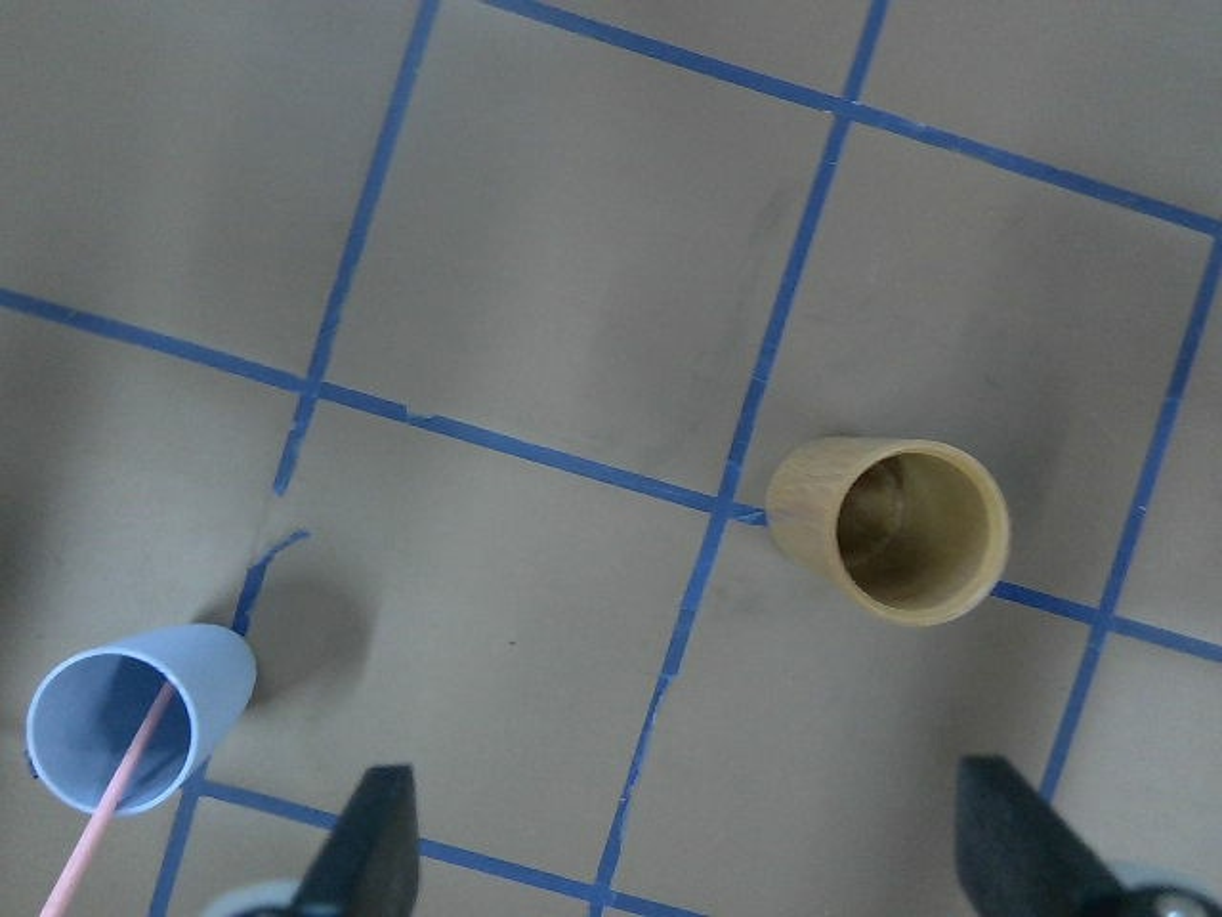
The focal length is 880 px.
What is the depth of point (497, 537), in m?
0.513
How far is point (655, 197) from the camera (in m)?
0.508
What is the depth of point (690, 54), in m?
0.506
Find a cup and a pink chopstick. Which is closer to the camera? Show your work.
Cup: pixel (90, 705), depth ≈ 44.7 cm
Pink chopstick: pixel (83, 854), depth ≈ 38.4 cm
Depths: 38.4 < 44.7
Closer: pink chopstick
